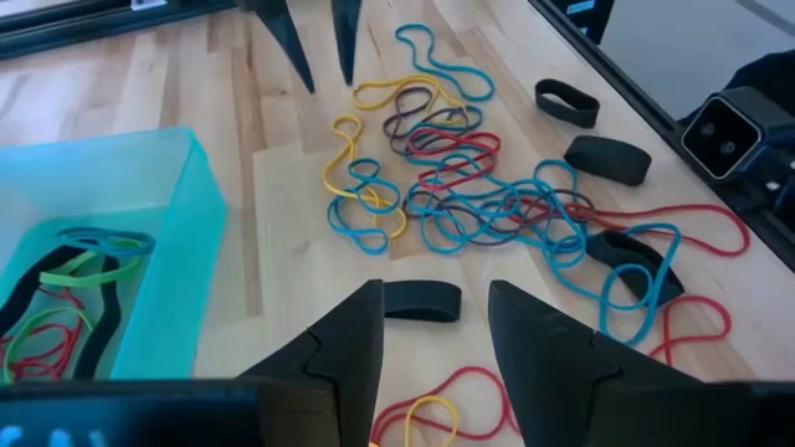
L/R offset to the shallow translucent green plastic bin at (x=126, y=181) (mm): 218 to the left
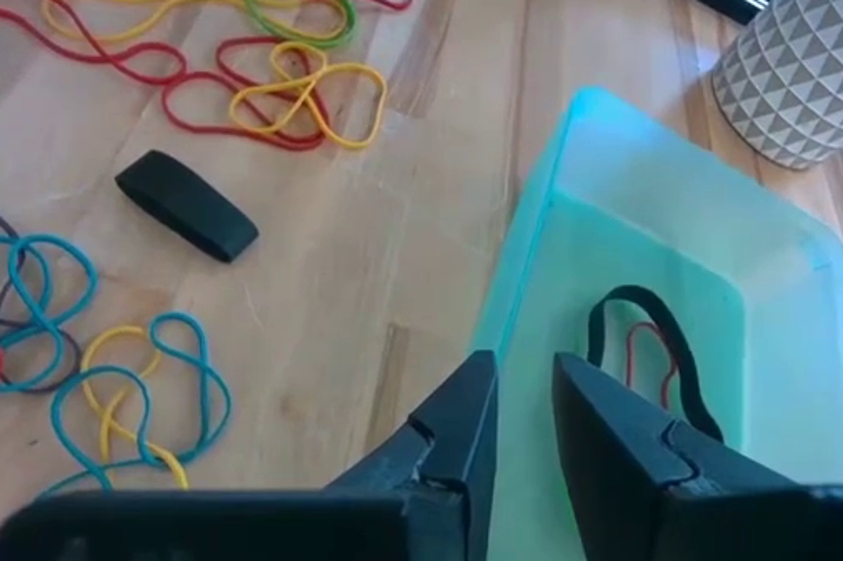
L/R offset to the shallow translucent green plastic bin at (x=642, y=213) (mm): 87 to the right
